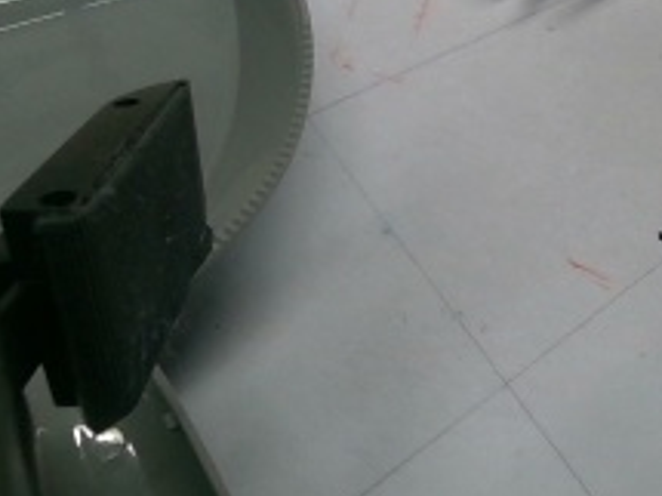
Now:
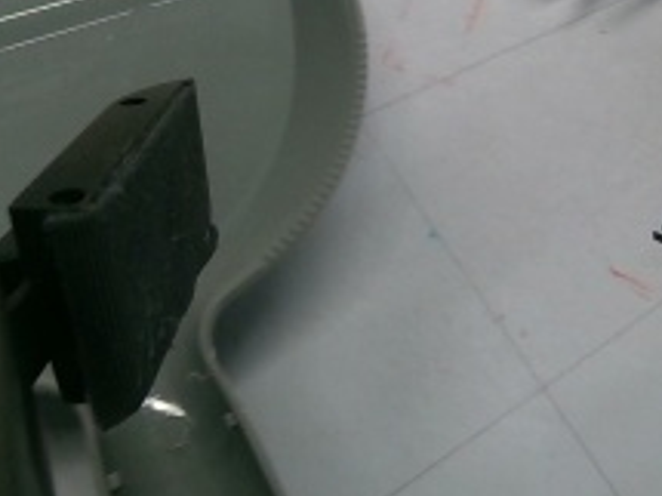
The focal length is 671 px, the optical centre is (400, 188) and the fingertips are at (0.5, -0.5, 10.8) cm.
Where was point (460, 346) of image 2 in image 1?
[418, 344]
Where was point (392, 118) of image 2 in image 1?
[341, 116]
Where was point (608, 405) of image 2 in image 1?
[573, 398]
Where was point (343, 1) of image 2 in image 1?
[289, 2]
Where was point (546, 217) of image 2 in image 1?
[502, 210]
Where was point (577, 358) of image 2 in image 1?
[539, 352]
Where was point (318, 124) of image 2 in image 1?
[263, 121]
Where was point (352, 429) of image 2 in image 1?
[307, 434]
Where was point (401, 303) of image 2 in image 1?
[355, 301]
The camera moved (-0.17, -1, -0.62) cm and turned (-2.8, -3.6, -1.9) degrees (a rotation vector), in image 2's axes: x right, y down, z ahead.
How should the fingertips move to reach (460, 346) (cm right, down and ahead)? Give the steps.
In image 1: (418, 344)
Lens distortion: small
With the camera's turn undone = (418, 344) rotated by (2.8, 3.6, 1.9) degrees = (455, 311)
Disparity in y = 311 - 346 = -35 px
Pixels from centre = 311 - 188 = 123 px
Depth = (focal length · move down - pixels from centre · move ahead) / disparity = (671 · (-1) - 123 · (-0.62)) / (-35) = (-671 - (-76.26)) / (-35) = -594.74 / (-35) = 17.0 cm
Right of the camera = (x - centre x) · depth / focal length = (460 - 400) · 17.0 / 671 = 1.5 cm
Down from the camera = (y - centre y) · depth / focal length = (346 - 188) · 17.0 / 671 = 4.0 cm
From the fingertips = (right, down, depth) - fingertips = (1.5, 4.0, 17.0) - (0.5, -0.5, 10.8) = (1.0, 4.5, 6.2) cm
Between the fingers? no
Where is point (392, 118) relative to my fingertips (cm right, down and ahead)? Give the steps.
In image 1: (341, 116)
Lens distortion: small
With the camera's turn undone = (341, 116) rotated by (2.8, 3.6, 1.9) degrees = (386, 82)
Disparity in y = 82 - 118 = -36 px
Pixels from centre = 82 - 188 = -106 px
Depth = (focal length · move down - pixels from centre · move ahead) / disparity = (671 · (-1) - (-106) · (-0.62)) / (-36) = (-671 - 65.72) / (-36) = -736.72 / (-36) = 20.5 cm
Right of the camera = (x - centre x) · depth / focal length = (392 - 400) · 20.5 / 671 = -0.2 cm
Down from the camera = (y - centre y) · depth / focal length = (118 - 188) · 20.5 / 671 = -2.1 cm
From the fingertips = (right, down, depth) - fingertips = (-0.2, -2.1, 20.5) - (0.5, -0.5, 10.8) = (-0.7, -1.6, 9.7) cm
Between the fingers? no
